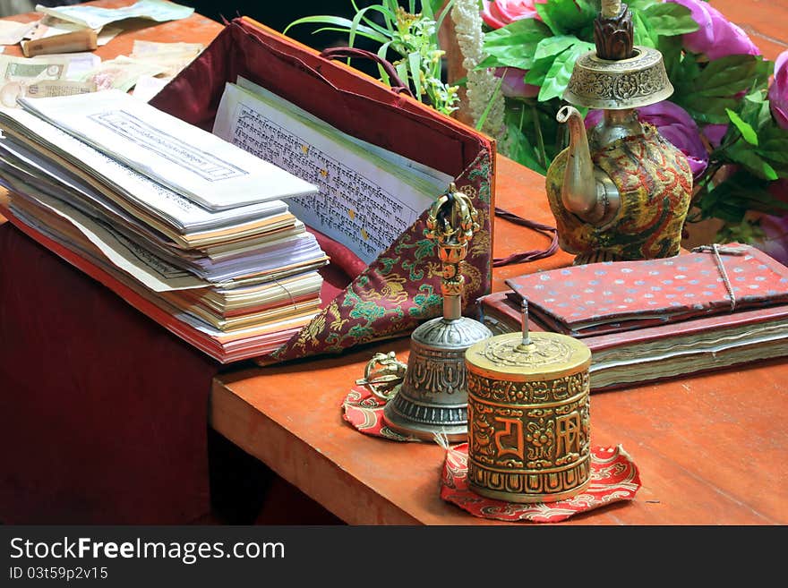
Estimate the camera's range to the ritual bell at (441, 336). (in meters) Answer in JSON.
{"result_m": 1.37}

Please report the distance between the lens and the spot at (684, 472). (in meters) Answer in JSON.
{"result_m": 1.33}

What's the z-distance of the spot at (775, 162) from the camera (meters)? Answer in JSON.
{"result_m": 1.74}

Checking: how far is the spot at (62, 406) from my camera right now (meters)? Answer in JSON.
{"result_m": 1.70}

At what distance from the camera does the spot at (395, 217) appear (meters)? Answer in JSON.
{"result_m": 1.55}

